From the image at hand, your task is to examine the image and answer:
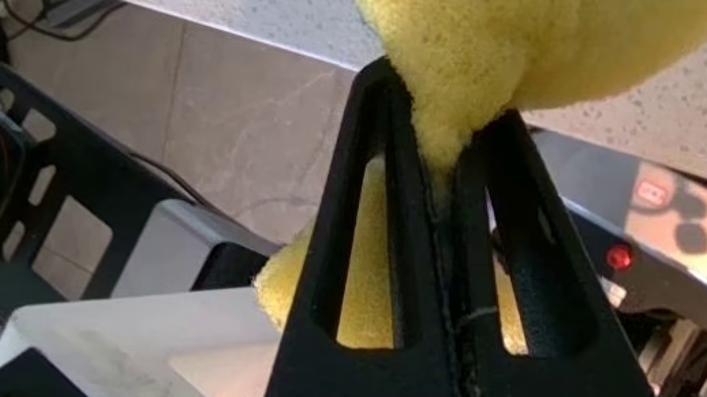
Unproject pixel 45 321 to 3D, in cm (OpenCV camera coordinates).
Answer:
(-11.0, 4.3, 32.4)

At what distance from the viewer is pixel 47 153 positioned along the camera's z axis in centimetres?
62.5

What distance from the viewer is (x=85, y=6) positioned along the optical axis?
1.75m

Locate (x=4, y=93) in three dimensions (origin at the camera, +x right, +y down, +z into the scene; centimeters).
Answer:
(-25.7, -7.9, 65.0)

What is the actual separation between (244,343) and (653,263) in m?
0.73

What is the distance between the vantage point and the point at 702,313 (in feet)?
3.29

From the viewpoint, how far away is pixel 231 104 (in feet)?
5.36

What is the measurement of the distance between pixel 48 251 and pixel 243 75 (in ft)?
3.33

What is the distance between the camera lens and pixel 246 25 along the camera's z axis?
20.14 inches

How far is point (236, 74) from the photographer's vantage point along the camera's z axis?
1.62 metres

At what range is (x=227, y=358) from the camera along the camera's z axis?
1.240 feet

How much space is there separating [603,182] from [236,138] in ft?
2.56

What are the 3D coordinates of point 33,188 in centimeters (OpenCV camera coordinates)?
(-22.5, -0.8, 62.7)

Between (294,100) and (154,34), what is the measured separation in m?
0.36

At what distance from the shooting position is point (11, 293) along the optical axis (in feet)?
2.08

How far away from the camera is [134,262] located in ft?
1.91
